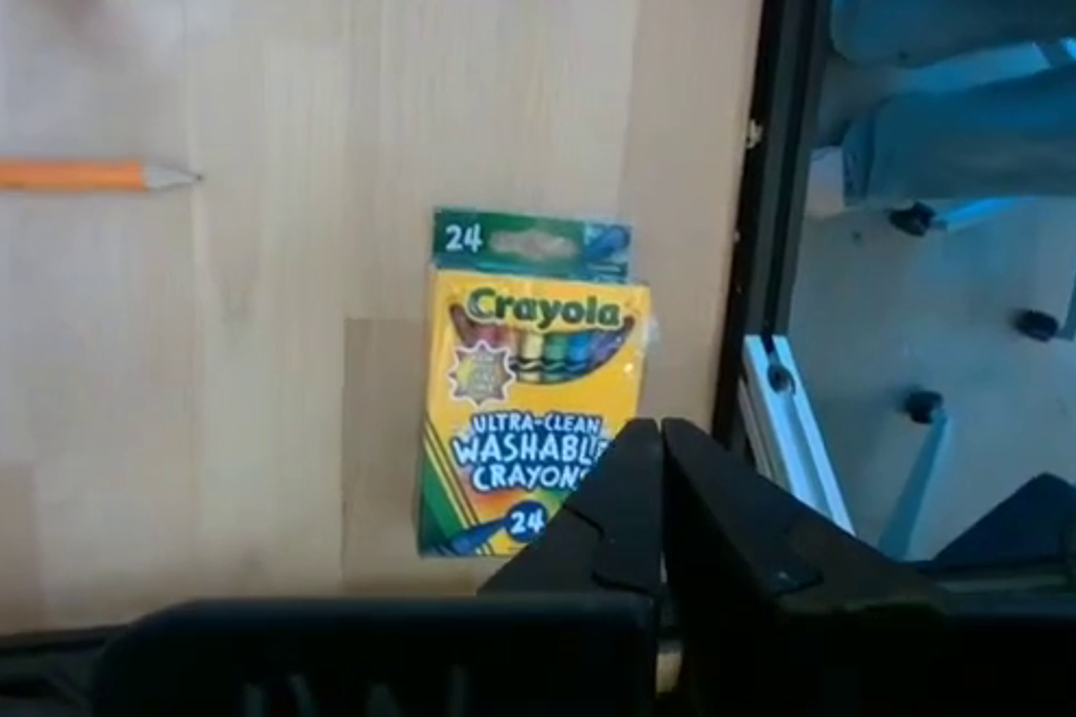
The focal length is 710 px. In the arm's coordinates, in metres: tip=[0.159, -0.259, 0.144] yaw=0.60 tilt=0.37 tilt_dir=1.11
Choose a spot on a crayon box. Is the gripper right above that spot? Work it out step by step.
Crayon box: at (540, 337)
Where the gripper would land: (497, 331)
Error right in the picture ≈ 0.014 m
Error up in the picture ≈ -0.002 m
Picture right, in the arm's axes = (cos(yaw), sin(yaw)) = (cos(0.60), sin(0.60)) = (0.825, 0.565)
Picture up, in the arm's axes = (-sin(yaw), cos(yaw)) = (-0.565, 0.825)
Move = error right · picture right + error up · picture up = 0.014 · (0.825, 0.565) + (-0.002) · (-0.565, 0.825) = (0.013, 0.006) m
Goal = tip + move = (0.159, -0.259) + (0.013, 0.006) = (0.172, -0.253) m
Length of the move = √(0.013² + 0.006²) = 0.014 m
Lined up (within 0.02 m)? 0.014 < 0.02, so yes
